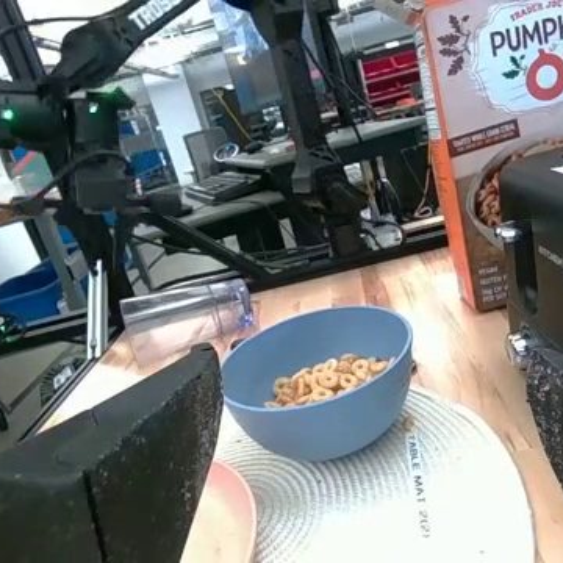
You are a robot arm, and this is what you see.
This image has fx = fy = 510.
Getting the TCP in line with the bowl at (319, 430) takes 0.02 m to the left and 0.14 m down.
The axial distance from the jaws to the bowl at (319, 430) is 0.17 m.
